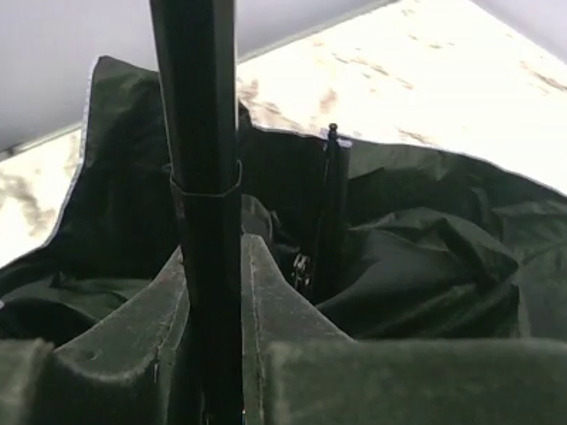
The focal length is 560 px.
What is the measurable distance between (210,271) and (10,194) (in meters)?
0.65

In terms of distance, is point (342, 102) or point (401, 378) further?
point (342, 102)

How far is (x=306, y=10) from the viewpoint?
0.80 meters

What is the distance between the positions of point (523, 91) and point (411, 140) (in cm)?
15.5

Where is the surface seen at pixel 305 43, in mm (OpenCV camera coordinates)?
(30, -234, 759)

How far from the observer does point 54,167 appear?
66.9 centimetres

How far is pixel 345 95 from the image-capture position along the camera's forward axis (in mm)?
691

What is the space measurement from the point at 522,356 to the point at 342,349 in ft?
0.04

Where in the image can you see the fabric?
[472,258]

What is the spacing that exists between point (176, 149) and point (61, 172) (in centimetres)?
65.4

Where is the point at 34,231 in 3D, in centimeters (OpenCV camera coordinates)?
(-28.2, 2.2, 61.6)

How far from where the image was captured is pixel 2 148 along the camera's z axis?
2.401ft

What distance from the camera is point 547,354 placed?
3.6 centimetres

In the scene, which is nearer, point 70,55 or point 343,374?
point 343,374

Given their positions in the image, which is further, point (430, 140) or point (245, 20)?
point (245, 20)

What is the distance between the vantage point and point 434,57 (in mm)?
715

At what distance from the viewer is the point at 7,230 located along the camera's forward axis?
620 mm

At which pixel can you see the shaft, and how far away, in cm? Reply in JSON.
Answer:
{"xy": [189, 44], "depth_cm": 5.4}

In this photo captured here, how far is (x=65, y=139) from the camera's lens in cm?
69.8
